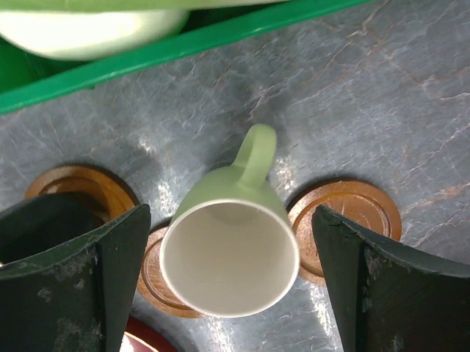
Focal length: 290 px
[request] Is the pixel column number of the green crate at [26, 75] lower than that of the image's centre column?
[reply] yes
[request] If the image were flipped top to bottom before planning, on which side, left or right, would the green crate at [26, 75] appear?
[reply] left
